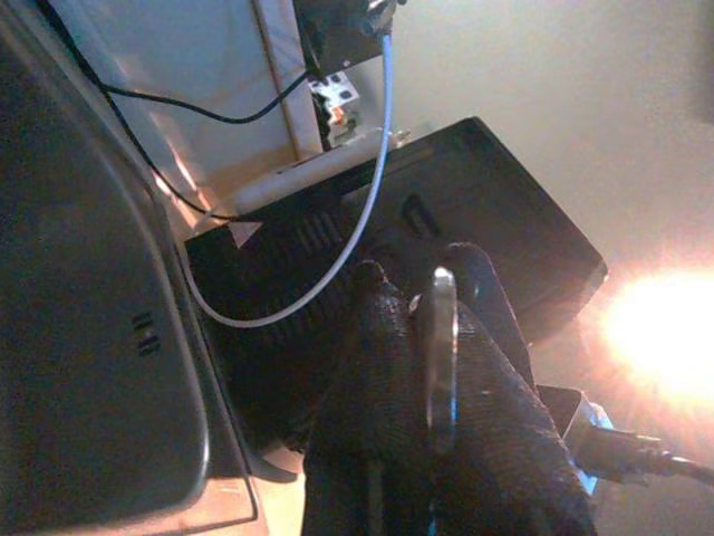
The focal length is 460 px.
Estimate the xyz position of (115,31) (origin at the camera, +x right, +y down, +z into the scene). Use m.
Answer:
(-0.245, -0.238, 0.447)

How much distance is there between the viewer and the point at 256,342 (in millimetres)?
506

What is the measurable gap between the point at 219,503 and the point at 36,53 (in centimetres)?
38.1

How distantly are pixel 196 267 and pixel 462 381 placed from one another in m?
0.529

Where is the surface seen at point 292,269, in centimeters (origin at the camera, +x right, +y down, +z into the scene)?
(-8.1, 0.0, 54.1)

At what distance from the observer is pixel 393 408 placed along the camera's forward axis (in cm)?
6.0

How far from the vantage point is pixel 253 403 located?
18.91 inches

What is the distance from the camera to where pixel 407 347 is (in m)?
0.070

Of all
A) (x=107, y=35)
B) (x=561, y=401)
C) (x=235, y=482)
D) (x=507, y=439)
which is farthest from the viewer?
(x=107, y=35)

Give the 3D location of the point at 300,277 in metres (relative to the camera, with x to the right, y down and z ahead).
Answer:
(-0.071, 0.009, 0.536)

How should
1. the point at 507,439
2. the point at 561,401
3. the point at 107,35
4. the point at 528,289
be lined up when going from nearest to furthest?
the point at 507,439, the point at 561,401, the point at 107,35, the point at 528,289

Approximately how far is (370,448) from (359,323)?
0.023m

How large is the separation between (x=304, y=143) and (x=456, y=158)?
230 millimetres

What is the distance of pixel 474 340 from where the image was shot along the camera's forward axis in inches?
2.78

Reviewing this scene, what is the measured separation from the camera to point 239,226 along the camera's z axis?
56.9 centimetres

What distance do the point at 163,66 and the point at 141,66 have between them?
23mm

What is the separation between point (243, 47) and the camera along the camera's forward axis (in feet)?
1.687

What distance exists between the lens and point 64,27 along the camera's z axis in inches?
16.35

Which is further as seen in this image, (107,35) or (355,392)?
(107,35)

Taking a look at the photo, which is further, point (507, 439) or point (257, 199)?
point (257, 199)

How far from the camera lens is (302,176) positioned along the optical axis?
23.91 inches

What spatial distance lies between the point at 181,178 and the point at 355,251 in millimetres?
283

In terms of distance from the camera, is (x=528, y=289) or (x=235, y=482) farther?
(x=528, y=289)
